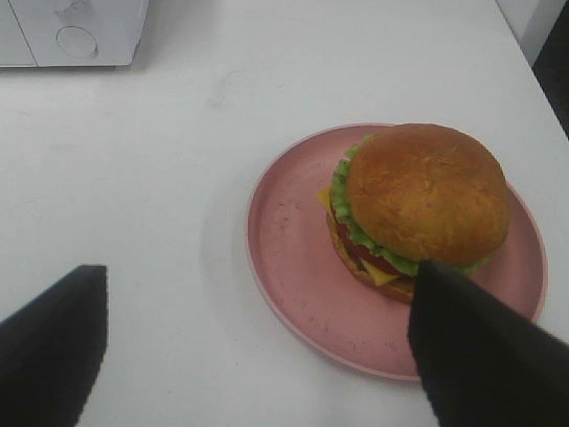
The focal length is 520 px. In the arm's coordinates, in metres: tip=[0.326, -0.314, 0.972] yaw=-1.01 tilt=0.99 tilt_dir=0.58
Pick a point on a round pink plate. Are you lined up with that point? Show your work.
Round pink plate: pixel (292, 253)
Going straight down, the gripper lands: below the image
Gap right in the image: about 0.026 m
Gap up in the image: about 0.129 m
Image right, in the arm's axes = (cos(yaw), sin(yaw)) = (cos(-1.01), sin(-1.01)) = (0.532, -0.847)
Image up, in the arm's axes = (-sin(yaw), cos(yaw)) = (0.847, 0.532)
Move = gap right * image right + gap up * image up = 0.026 * (0.532, -0.847) + 0.129 * (0.847, 0.532) = (0.123, 0.047) m
New position = tip + move = (0.326, -0.314) + (0.123, 0.047) = (0.449, -0.267) m
Length of the move = sqrt(0.123^2 + 0.047^2) = 0.132 m
Lined up (within 0.02 m)? 0.132 >= 0.02, so no
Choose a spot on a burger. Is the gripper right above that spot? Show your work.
Burger: pixel (424, 203)
Going straight down, the gripper lands: below the image
Gap right in the image: about 0.098 m
Gap up in the image: about 0.116 m
Image right, in the arm's axes = (cos(yaw), sin(yaw)) = (cos(-1.01), sin(-1.01)) = (0.532, -0.847)
Image up, in the arm's axes = (-sin(yaw), cos(yaw)) = (0.847, 0.532)
Move = gap right * image right + gap up * image up = 0.098 * (0.532, -0.847) + 0.116 * (0.847, 0.532) = (0.150, -0.021) m
New position = tip + move = (0.326, -0.314) + (0.150, -0.021) = (0.476, -0.335) m
Length of the move = sqrt(0.150^2 + (-0.021)^2) = 0.151 m
Lined up (within 0.02 m)? 0.151 >= 0.02, so no
